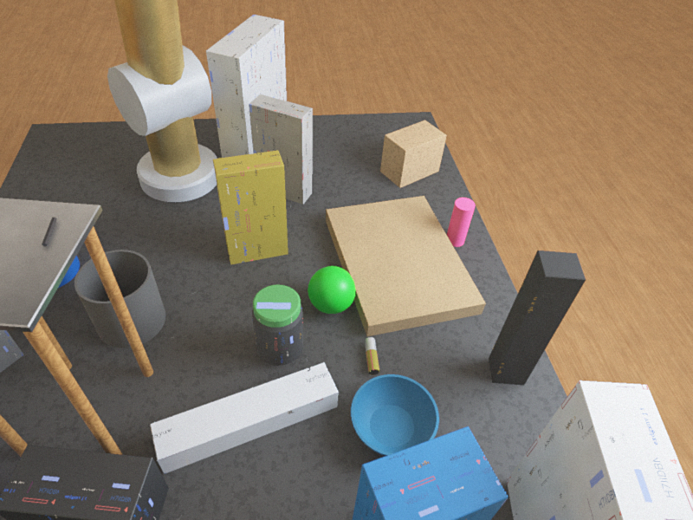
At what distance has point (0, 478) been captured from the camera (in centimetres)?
55.9

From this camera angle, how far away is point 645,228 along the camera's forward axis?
1.89m

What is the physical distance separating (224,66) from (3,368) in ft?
1.73

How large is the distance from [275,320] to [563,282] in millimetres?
317

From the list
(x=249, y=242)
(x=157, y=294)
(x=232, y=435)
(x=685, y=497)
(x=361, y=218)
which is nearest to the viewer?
(x=685, y=497)

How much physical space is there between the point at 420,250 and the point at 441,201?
16.3 centimetres

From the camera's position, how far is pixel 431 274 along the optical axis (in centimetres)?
76.5

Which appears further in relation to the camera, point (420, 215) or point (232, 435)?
point (420, 215)

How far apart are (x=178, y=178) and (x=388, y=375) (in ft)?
1.64

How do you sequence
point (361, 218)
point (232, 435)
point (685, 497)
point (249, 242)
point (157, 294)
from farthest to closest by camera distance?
point (361, 218) > point (249, 242) > point (157, 294) > point (232, 435) > point (685, 497)

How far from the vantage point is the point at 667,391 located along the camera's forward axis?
1423 mm

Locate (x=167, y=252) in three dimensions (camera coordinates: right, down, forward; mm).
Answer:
(-279, -11, 803)

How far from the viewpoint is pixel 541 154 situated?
2.19 meters

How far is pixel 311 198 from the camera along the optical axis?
91.0 centimetres

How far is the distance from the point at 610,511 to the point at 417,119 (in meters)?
0.89

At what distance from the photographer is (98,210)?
46.9 centimetres

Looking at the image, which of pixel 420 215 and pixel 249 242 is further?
pixel 420 215

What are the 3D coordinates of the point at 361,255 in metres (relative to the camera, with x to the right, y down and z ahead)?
(0.023, -0.007, 0.784)

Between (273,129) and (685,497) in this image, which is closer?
(685,497)

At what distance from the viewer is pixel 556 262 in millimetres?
535

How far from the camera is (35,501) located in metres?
0.47

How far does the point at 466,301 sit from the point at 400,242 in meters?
0.14

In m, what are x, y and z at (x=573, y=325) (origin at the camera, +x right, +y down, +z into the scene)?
(0.691, 0.199, 1.565)
